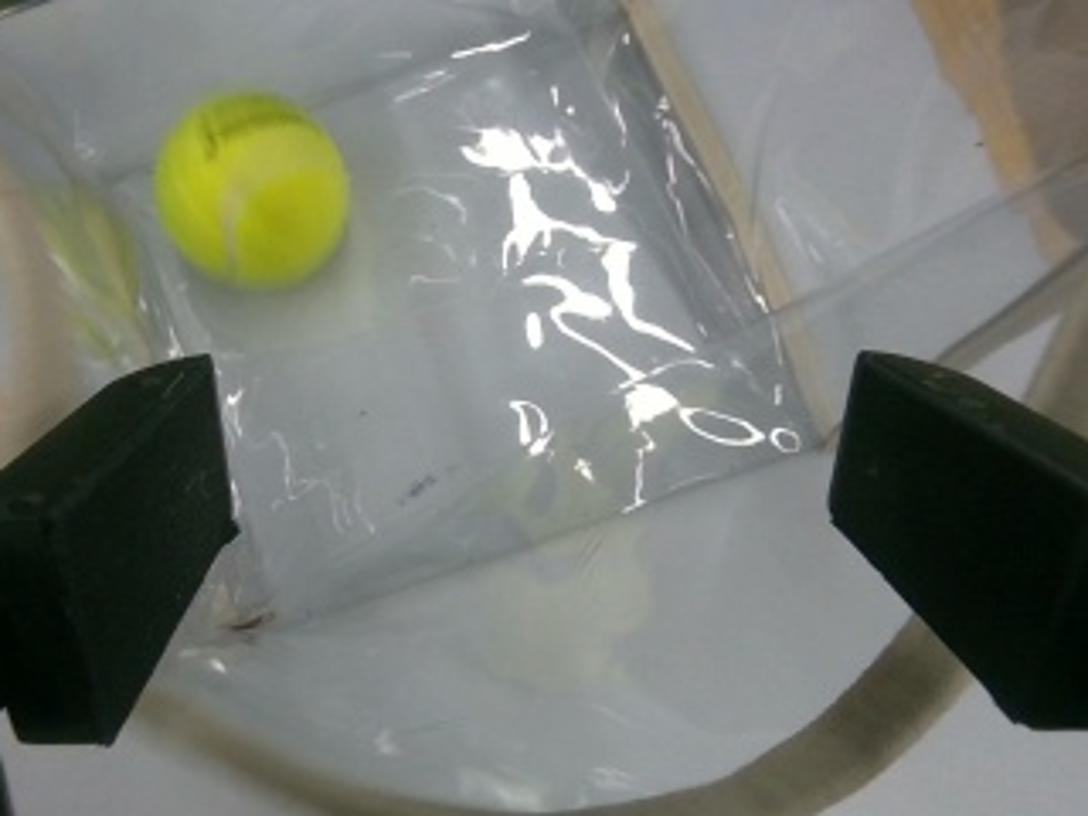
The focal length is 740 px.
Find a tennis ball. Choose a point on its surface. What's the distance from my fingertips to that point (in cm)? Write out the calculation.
Where the fingertips would meet: pixel (536, 450), depth ~ 11.2 cm
Tennis ball: pixel (253, 178), depth ~ 25.5 cm
Ahead = object depth - fingertip depth = 25.5 - 11.2 = 14.3 cm
Right of the fingertips ~ -8.7 cm
Down from the fingertips ~ -8.6 cm
Straight-line distance = sqrt(ahead**2 + right**2 + down**2) = sqrt(14.3**2 + (-8.7)**2 + (-8.6)**2) = 18.8 cm
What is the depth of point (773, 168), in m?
0.297
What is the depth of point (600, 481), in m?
0.284
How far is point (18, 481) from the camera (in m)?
0.068
